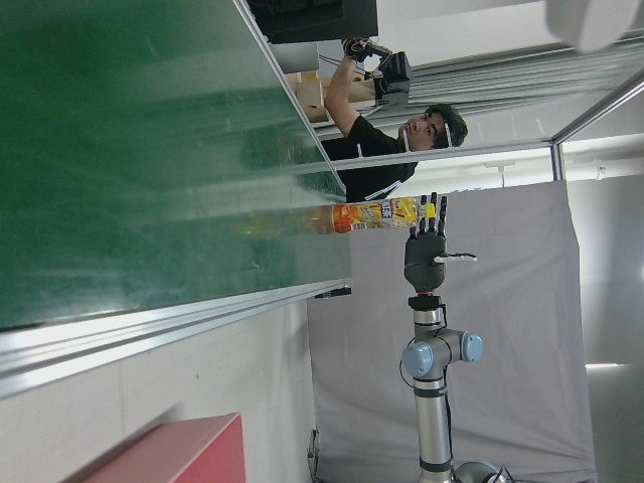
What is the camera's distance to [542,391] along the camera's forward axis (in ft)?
5.11

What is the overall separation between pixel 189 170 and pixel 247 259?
0.12 metres

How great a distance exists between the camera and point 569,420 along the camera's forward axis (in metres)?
1.54

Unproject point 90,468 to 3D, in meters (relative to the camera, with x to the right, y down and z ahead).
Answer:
(-0.238, 0.231, 0.471)

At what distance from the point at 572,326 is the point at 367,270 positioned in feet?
2.33

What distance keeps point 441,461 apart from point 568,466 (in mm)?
686

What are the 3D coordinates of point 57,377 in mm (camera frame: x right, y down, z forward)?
(-98, 50, 171)

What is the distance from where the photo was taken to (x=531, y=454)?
1.55 metres

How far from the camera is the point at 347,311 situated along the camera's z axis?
167.8cm

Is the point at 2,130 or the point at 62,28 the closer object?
the point at 2,130

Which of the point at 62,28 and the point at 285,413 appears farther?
the point at 285,413

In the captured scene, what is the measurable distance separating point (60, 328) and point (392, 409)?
159.7 centimetres

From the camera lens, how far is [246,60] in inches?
17.45

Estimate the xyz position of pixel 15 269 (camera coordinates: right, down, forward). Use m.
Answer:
(-0.102, 0.009, 0.154)

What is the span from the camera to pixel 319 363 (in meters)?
1.69

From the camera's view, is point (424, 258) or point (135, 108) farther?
point (424, 258)

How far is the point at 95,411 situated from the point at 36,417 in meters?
0.08

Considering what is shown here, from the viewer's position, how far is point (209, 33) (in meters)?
0.35

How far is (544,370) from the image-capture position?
156.1 cm

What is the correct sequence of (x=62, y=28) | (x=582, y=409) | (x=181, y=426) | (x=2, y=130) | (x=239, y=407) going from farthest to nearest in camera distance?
(x=582, y=409) > (x=239, y=407) > (x=181, y=426) > (x=62, y=28) > (x=2, y=130)

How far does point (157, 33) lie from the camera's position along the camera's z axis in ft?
0.87

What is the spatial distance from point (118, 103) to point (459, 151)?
1517 millimetres

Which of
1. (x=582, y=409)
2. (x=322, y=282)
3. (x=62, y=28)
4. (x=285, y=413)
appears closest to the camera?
(x=62, y=28)
